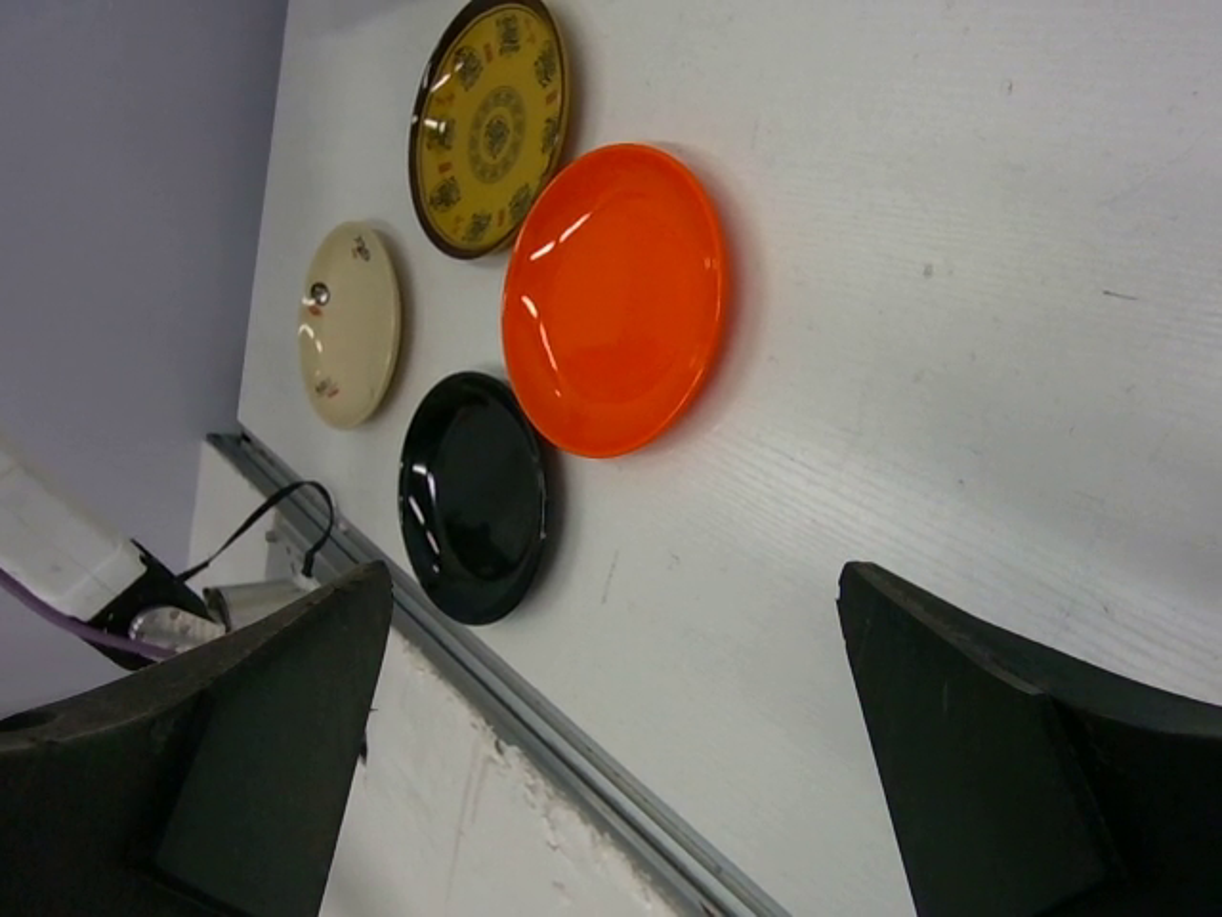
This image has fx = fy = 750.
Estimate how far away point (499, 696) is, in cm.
45.2
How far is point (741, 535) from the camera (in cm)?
32.7
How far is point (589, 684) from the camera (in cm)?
39.6
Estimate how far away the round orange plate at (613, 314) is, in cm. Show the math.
Actual size: about 14.7 cm
Edge pixels: (613, 146), (613, 455)
Size in pixels = 455 - 146 = 309 px
Depth = focal length * actual size / size in pixels = 750 * 14.7 / 309 = 35.7 cm
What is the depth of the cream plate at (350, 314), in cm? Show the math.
Actual size: about 14.8 cm
Edge pixels: (349, 224), (349, 426)
Size in pixels = 426 - 224 = 202 px
Depth = focal length * actual size / size in pixels = 750 * 14.8 / 202 = 55.0 cm
